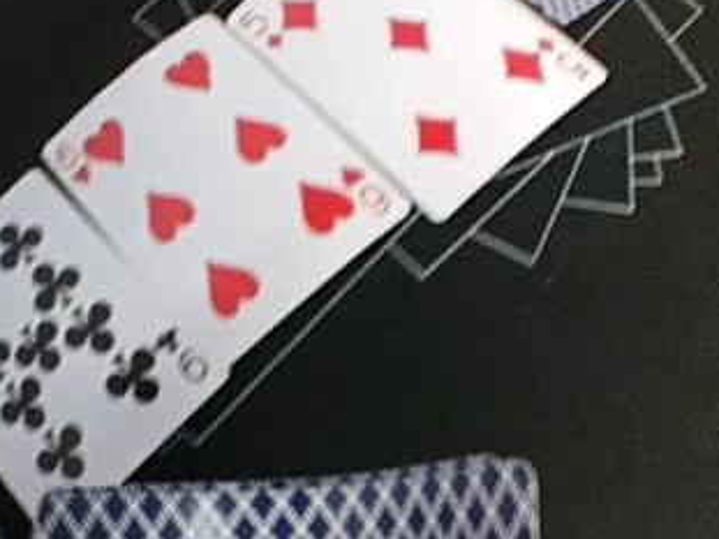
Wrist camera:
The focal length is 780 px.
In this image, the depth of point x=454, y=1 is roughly 7.9 inches.
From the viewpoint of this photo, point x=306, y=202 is 7.4 inches away.
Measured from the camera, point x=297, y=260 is 7.3 inches away.
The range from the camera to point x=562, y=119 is 7.5 inches.
